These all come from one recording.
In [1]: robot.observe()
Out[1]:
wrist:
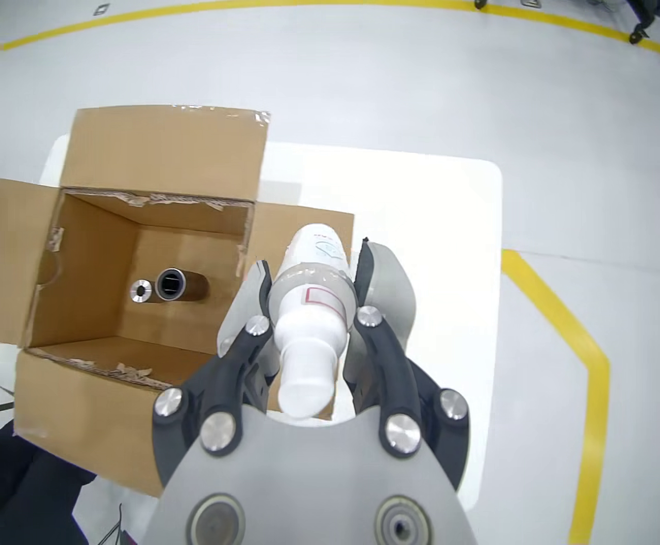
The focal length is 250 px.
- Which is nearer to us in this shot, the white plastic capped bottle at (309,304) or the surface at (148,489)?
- the white plastic capped bottle at (309,304)
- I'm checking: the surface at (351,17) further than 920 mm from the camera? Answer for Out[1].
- yes
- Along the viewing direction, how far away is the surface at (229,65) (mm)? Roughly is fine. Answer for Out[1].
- 1346 mm
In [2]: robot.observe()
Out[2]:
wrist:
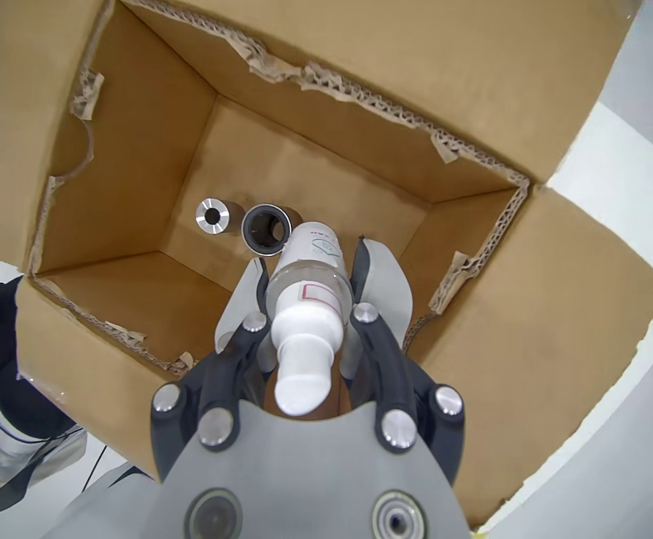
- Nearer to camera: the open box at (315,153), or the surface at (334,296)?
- the surface at (334,296)
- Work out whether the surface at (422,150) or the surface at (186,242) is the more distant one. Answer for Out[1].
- the surface at (422,150)
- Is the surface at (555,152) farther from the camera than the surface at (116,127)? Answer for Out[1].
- yes
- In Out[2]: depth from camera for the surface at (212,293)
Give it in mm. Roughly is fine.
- 302 mm
